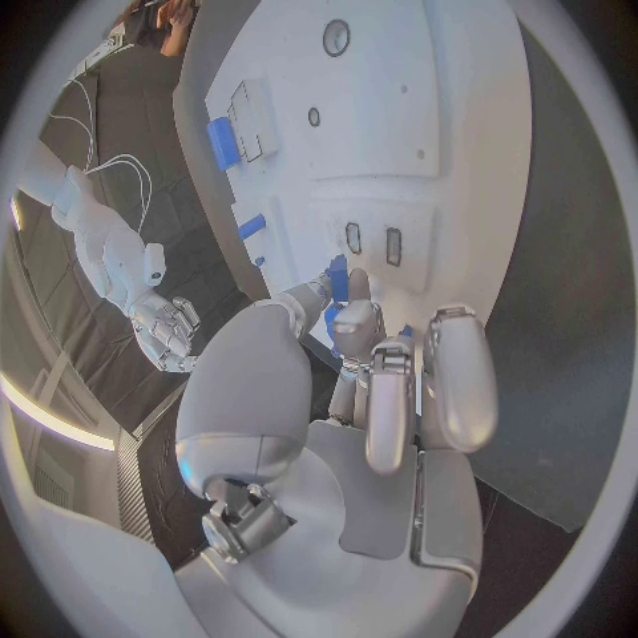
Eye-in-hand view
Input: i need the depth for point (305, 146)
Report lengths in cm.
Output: 12.9
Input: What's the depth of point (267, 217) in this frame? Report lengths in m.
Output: 0.224
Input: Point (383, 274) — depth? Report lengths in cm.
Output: 14.4
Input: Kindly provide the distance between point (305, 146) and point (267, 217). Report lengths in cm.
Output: 11.2
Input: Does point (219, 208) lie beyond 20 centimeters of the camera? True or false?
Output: True.
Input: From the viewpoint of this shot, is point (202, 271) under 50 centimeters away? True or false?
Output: False.
